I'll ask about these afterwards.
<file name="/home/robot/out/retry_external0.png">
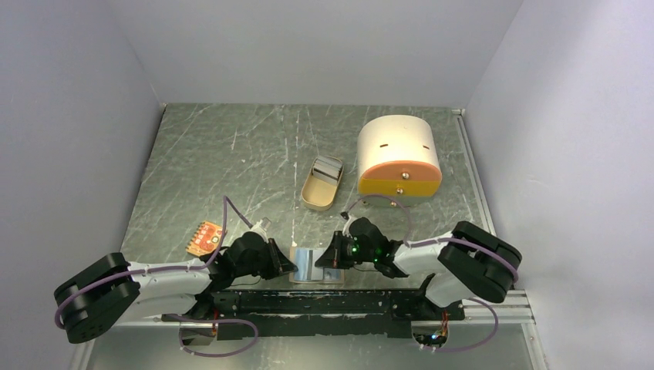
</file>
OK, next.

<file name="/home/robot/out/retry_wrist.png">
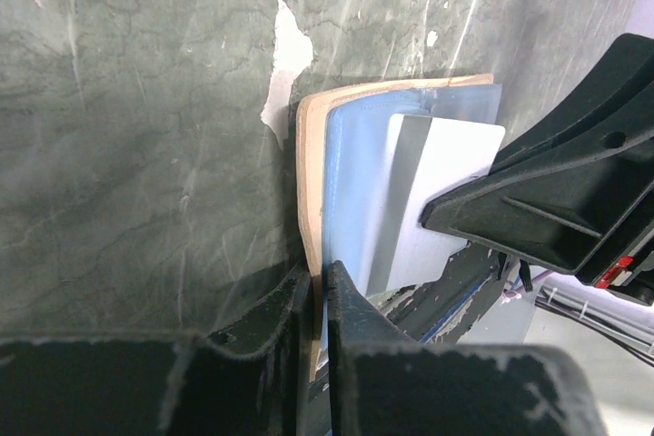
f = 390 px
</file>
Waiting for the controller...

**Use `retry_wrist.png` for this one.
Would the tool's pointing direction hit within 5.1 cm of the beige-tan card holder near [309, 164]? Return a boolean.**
True

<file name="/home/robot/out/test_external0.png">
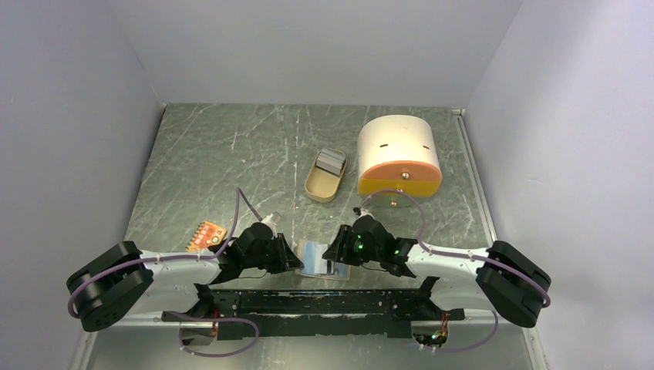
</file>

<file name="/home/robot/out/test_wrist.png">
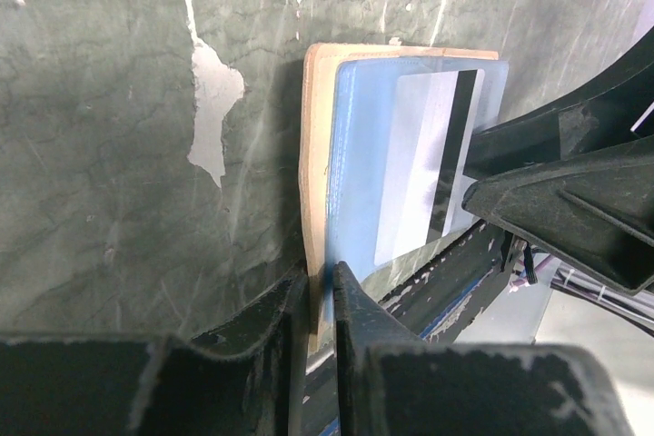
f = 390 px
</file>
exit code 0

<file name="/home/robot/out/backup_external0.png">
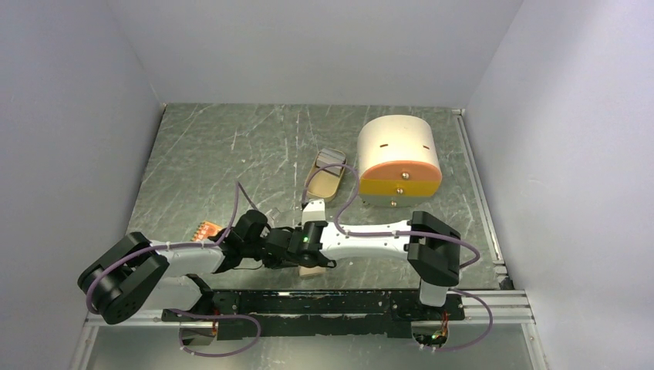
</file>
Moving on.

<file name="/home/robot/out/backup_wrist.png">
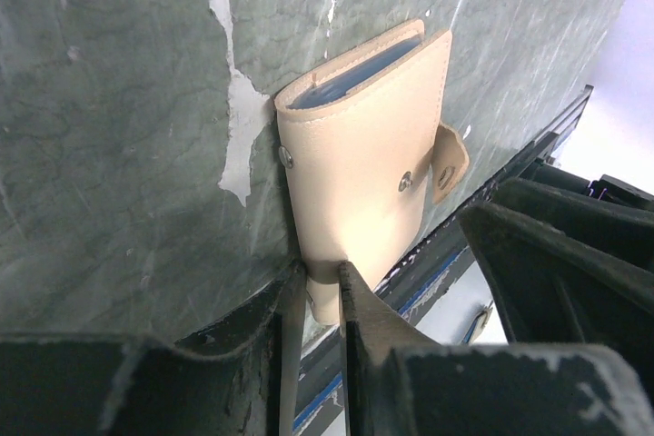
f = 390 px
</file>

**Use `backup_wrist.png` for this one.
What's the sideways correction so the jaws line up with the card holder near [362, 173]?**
1.4 cm to the right.

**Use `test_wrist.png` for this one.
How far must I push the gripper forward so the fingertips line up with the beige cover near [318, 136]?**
1.2 cm.

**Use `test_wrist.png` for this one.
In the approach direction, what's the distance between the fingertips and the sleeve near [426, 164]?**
4.7 cm.

